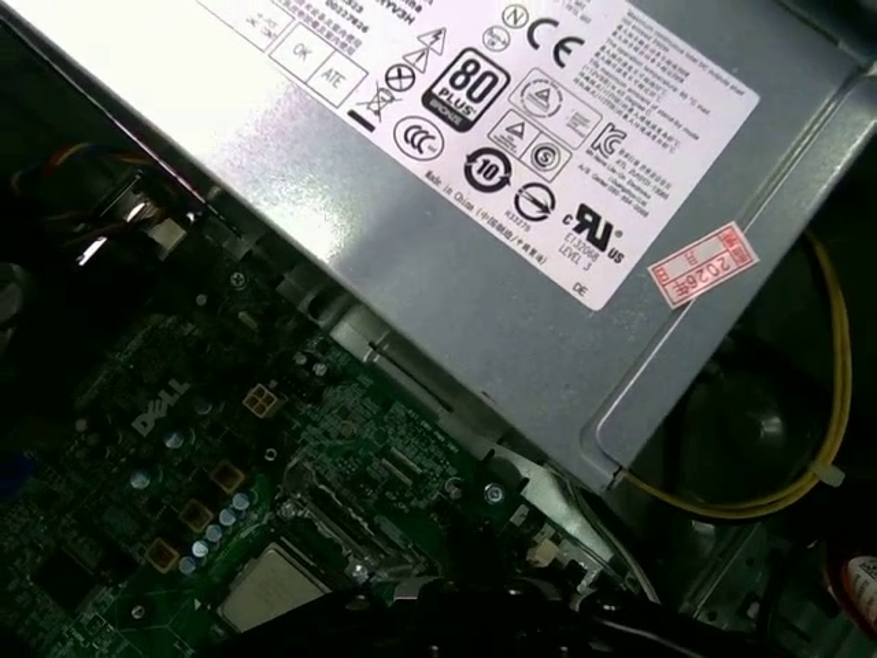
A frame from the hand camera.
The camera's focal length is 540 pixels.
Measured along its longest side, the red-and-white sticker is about 15 mm.
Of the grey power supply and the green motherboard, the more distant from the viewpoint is the green motherboard.
